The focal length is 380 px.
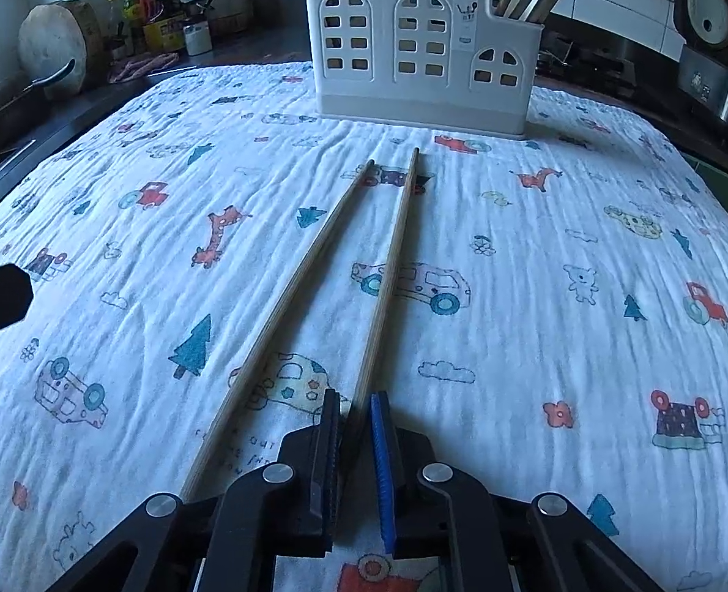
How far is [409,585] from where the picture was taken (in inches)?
3.45

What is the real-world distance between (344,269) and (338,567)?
0.126 meters

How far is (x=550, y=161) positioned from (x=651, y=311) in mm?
157

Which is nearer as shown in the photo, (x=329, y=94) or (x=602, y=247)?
(x=602, y=247)

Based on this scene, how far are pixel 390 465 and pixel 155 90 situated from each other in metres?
0.627

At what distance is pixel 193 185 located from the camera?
0.775ft

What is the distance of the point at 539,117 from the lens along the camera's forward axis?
1.109ft

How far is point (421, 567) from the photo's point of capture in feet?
0.301

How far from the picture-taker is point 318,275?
17.3 cm

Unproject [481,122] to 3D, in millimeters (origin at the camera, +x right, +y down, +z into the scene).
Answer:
(101, -147, 285)

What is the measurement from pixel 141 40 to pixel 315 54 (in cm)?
80.4

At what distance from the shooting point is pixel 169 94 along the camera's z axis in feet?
1.408

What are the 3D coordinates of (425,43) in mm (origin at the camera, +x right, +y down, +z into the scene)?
(50, -197, 244)

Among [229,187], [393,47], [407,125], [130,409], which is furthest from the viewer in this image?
[407,125]

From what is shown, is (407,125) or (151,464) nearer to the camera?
(151,464)

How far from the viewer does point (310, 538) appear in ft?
0.205

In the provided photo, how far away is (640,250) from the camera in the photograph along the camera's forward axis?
19.2 centimetres
